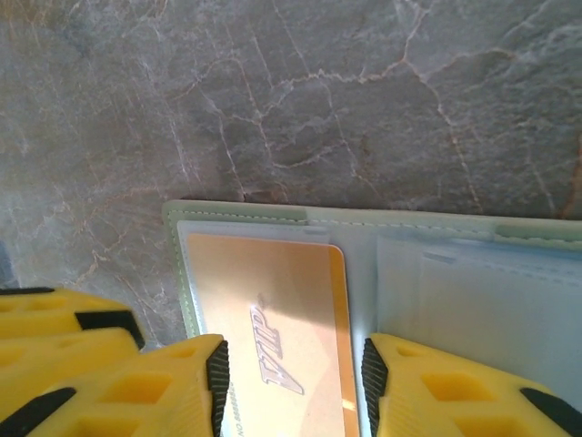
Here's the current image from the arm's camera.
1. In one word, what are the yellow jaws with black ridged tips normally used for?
Gripping
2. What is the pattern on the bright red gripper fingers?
The gripper fingers are yellow with black parts, not bright red.
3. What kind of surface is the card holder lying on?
It is lying on a grey, marble-like surface with pale and brownish veins.
4. So how far away from us is the tan-orange plastic card marked VIP located at (273, 300) in this picture?
Approximately 10.6 cm.
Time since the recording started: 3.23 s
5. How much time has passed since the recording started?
3.23 seconds
6. Please report the distance between the lens and the spot located at (473, 291).
Approximately 7.4 cm.
